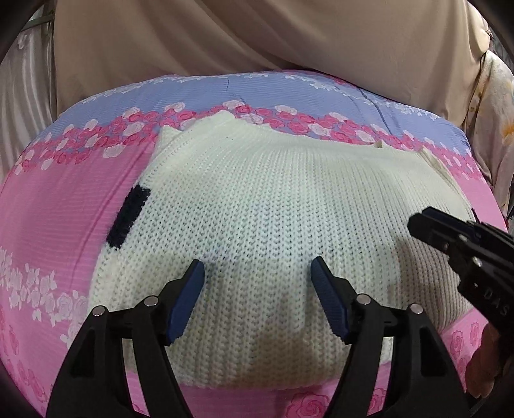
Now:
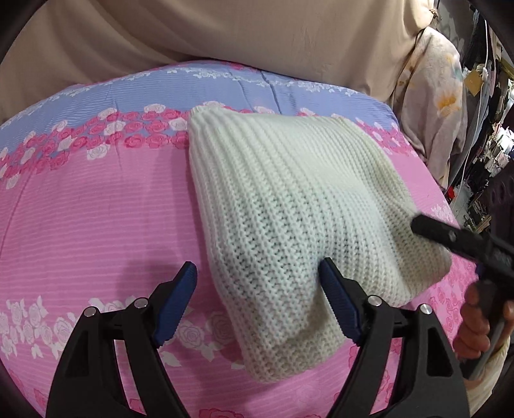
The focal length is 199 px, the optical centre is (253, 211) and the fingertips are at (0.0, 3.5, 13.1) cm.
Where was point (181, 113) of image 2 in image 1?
[314, 119]
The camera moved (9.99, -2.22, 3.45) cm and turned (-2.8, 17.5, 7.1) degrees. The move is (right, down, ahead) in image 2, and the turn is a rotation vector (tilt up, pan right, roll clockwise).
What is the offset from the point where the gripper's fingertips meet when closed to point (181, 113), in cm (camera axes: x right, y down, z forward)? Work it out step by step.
In image 1: (314, 119)
Lens distortion: too large to triangulate
Estimated depth ≈ 26.6 cm
Right of the camera ≈ -11.2 cm
Down from the camera ≈ -15.3 cm
Offset = (right, down, depth) - fingertips = (-11.2, -15.3, 26.6) - (0.0, 3.5, 13.1) = (-11.2, -18.8, 13.5) cm
Between the fingers? no
